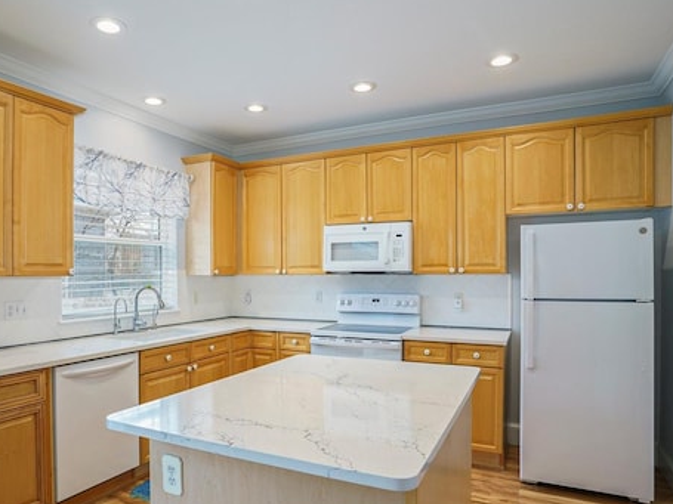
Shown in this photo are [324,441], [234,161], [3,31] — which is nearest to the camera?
[324,441]

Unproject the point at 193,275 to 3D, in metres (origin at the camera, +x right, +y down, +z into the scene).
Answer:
(-1.34, 0.22, 4.30)

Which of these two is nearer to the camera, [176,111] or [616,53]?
[616,53]

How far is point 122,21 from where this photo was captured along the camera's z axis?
7.86 feet

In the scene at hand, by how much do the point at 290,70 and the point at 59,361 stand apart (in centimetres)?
224

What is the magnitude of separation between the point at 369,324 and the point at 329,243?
0.81m

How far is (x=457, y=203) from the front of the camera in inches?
152

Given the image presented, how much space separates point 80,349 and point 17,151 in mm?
1194

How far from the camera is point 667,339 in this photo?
344cm

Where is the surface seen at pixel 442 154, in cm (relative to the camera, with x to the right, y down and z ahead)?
(82, -76, 391)

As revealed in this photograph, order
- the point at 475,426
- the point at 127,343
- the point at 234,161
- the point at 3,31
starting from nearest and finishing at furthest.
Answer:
the point at 3,31, the point at 127,343, the point at 475,426, the point at 234,161

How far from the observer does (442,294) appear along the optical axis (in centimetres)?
414

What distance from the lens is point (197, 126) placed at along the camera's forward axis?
4203 mm

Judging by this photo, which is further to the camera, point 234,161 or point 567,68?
point 234,161

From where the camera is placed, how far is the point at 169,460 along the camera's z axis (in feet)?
4.57

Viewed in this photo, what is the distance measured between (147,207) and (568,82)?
322cm

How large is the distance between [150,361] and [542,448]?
2596 millimetres

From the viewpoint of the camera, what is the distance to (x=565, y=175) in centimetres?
356

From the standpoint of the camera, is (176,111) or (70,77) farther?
(176,111)

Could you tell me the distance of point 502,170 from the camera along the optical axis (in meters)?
3.73

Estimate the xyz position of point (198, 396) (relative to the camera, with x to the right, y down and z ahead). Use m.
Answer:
(-0.50, 0.52, 1.65)

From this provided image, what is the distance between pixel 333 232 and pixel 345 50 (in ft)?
5.32

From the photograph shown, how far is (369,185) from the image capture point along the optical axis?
13.5 ft
